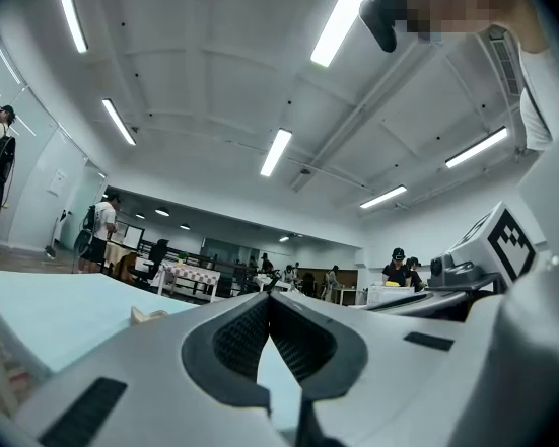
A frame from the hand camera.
<question>Check if the point at x=187, y=128 is closer to camera than the point at x=175, y=269.</question>
<answer>Nope</answer>
<question>The point at x=177, y=116 vs the point at x=239, y=227: is the first one nearer the camera?</question>
<answer>Yep</answer>
<question>What is the distance between the point at x=187, y=128 and the point at x=208, y=98, measured point to point, in meters?</question>
<answer>1.08</answer>
<question>what is distance of the point at x=208, y=98 to the camera
I need it in meters.</question>
<answer>2.15</answer>
<question>From the camera's point of view, which is nearer: the point at x=354, y=152 or the point at x=171, y=210?</question>
<answer>point at x=354, y=152</answer>
<question>Estimate the true distance between the point at x=239, y=227 and the point at x=354, y=152. I need it in meters.</question>
<answer>4.18</answer>
<question>Let me check the distance from the point at x=177, y=116 to the point at x=171, y=210. I need it in meters.</question>
<answer>3.71</answer>
